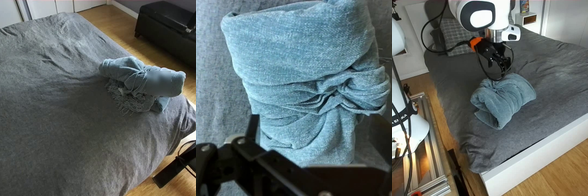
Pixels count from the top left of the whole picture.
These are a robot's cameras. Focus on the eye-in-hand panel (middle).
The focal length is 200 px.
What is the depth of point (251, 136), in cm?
12.5
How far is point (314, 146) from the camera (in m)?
0.429
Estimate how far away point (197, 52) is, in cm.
48.6
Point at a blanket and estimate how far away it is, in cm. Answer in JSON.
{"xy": [302, 49], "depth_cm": 31.5}
